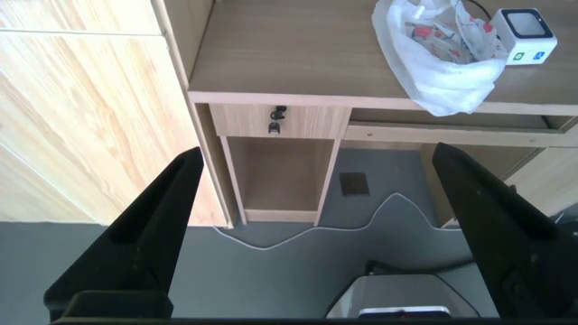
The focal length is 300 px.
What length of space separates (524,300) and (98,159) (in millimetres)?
846

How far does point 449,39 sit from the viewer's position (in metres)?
0.674

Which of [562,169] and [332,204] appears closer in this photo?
[562,169]

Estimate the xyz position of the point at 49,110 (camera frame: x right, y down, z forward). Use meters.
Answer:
(-0.488, -0.122, 0.601)

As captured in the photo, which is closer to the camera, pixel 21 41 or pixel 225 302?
pixel 21 41

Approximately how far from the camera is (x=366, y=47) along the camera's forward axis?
2.158 feet

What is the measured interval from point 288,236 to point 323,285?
216 millimetres

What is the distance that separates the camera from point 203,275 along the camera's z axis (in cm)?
105.3

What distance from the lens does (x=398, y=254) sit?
111.9 centimetres

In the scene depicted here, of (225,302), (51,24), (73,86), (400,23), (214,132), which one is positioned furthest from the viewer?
(225,302)

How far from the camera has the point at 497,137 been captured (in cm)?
68.6

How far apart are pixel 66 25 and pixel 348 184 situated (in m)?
1.040

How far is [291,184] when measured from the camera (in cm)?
111.5

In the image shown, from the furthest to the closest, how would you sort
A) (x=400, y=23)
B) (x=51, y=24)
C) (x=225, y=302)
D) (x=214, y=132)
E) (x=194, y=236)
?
(x=194, y=236) > (x=225, y=302) > (x=214, y=132) > (x=400, y=23) > (x=51, y=24)

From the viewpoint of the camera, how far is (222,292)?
3.360 ft

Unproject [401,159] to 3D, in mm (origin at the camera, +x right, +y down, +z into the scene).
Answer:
(516, -47, 1342)

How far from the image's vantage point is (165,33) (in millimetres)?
470

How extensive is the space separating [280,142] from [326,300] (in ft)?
2.030

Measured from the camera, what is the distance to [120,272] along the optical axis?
0.075 metres

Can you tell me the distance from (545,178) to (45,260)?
5.420 ft

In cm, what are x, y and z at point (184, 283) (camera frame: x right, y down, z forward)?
(-36.1, 39.7, 103.8)

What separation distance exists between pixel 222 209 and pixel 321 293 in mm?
451

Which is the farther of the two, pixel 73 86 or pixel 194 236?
pixel 194 236
